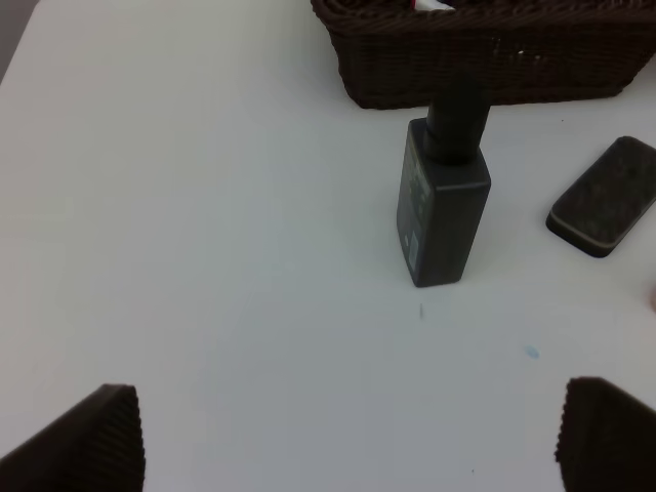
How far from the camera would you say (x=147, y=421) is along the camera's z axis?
359 mm

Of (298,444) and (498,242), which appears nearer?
(298,444)

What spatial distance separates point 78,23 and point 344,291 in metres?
0.38

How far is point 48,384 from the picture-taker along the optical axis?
1.217 ft

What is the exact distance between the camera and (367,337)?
1.291 ft

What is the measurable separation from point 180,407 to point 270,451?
5.9cm

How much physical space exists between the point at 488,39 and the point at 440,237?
0.17 m

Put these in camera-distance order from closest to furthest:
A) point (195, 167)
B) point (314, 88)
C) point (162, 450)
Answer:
point (162, 450)
point (195, 167)
point (314, 88)

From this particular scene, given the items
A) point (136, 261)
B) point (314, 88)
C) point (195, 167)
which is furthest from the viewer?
point (314, 88)

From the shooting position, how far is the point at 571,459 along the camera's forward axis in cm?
12.1

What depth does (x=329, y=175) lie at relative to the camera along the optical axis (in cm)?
47.4

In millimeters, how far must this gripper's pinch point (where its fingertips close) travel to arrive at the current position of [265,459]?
244

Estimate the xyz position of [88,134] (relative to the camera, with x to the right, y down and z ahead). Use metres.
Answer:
(-0.194, -0.091, 0.494)

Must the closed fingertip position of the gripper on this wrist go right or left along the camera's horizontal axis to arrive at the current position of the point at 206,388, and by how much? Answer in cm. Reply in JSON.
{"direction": "left", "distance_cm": 7.9}

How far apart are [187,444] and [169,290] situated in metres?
0.10

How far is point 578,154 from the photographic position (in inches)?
19.42

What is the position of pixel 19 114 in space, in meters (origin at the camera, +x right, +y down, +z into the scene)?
(-0.253, -0.110, 0.505)

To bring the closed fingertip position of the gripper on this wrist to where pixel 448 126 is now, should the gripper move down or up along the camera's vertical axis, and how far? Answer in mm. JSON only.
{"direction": "up", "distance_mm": 95}

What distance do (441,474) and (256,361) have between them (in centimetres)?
12.6

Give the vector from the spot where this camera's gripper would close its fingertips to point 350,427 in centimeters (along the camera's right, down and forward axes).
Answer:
(0.6, 7.2, 23.5)

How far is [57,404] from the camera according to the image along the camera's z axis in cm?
36.4

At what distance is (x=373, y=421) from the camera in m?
0.36

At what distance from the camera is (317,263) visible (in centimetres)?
42.6

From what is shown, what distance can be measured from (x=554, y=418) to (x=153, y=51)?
17.35 inches

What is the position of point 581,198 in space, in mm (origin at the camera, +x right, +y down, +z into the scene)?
(175, -37, 444)

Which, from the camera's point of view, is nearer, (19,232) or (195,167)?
(19,232)

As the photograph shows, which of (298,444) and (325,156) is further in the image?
(325,156)
